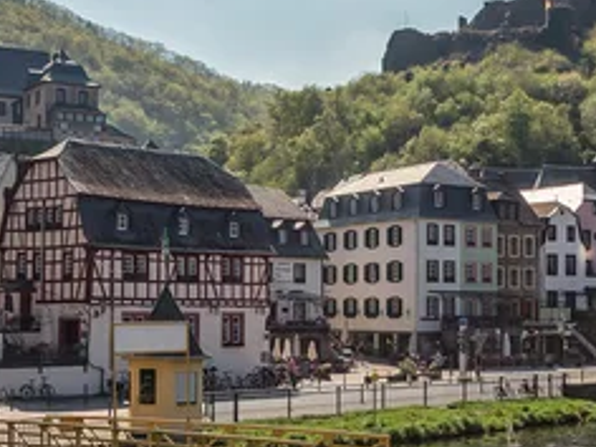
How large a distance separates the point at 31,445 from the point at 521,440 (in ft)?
68.1

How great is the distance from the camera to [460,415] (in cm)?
5146

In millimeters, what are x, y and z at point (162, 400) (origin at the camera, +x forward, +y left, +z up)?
(36675, 3818, -4984)

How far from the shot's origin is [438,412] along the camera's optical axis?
51.5 m

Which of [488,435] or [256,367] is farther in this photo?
[256,367]

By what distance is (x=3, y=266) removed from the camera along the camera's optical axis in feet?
210

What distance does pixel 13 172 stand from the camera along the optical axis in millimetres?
65812

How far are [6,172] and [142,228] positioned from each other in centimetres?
933

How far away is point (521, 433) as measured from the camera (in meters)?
52.0

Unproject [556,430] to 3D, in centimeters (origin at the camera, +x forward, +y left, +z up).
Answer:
(5369, -1065, -851)

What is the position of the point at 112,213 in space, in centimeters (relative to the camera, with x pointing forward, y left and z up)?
(5981, 859, 47)

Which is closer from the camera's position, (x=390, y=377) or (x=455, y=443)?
(x=455, y=443)

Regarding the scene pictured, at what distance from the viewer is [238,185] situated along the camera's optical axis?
6857cm

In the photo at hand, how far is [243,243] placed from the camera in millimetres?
65105

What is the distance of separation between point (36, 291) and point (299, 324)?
63.1 feet

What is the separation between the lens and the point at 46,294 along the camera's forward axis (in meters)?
60.7

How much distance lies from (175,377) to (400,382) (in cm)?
2926

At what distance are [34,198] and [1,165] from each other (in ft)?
18.0

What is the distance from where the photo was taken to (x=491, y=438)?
50.2 metres

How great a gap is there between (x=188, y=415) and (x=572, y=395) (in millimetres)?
29559
